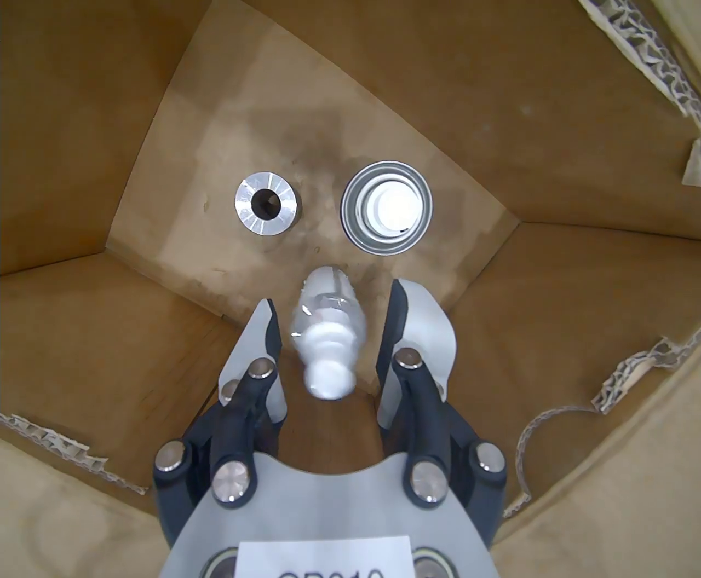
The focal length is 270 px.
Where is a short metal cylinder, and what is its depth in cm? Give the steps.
Location: (266, 203)
Edge pixels: (251, 174), (280, 232)
Size in the image = sqrt((280 - 251)^2 + (232 - 174)^2) = 65 px
Physical size ≈ 4.1 cm
Distance from the camera = focal length * physical size / size in the image = 270 * 4.1 / 65 = 17.0 cm
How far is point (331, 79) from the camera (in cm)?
18.6
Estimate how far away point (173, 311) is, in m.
0.21
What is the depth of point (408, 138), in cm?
20.0
